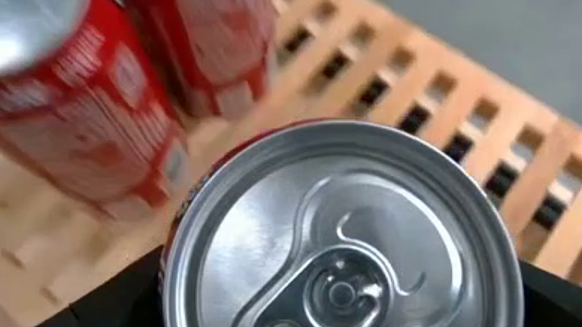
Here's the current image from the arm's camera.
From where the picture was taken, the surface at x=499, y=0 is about 156.0 cm away.
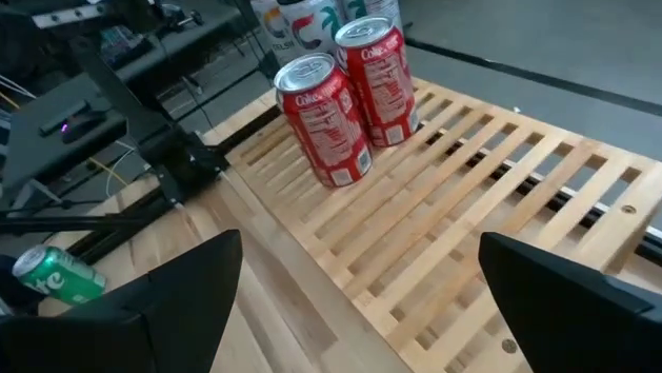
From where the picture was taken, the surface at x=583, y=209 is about 26.0 cm away.
